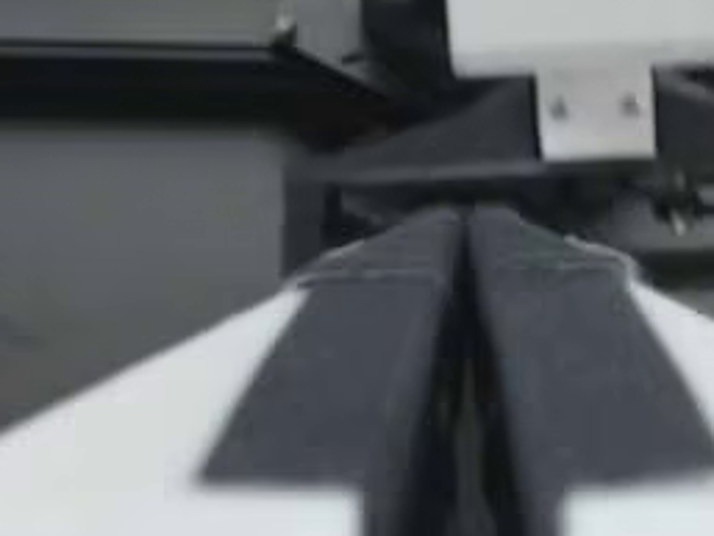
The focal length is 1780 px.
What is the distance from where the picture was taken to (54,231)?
2.173 feet

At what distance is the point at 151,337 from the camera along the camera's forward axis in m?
0.607

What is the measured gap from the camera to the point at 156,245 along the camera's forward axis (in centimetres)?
65.3

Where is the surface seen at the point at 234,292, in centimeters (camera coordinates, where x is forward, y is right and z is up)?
(62.6, -4.2, -0.9)

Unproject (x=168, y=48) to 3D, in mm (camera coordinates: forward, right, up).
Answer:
(742, -78, 91)

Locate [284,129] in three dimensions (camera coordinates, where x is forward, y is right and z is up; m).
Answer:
(0.723, -0.029, 0.057)

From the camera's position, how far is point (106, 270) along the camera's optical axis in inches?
25.25

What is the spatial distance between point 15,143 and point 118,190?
5.8 centimetres

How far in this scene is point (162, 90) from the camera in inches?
29.24

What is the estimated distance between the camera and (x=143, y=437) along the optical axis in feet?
0.249

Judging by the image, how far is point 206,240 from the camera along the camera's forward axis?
0.656 meters

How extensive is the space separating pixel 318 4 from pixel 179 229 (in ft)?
0.468

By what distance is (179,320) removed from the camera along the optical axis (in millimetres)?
614

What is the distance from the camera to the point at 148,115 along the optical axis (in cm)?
73.5
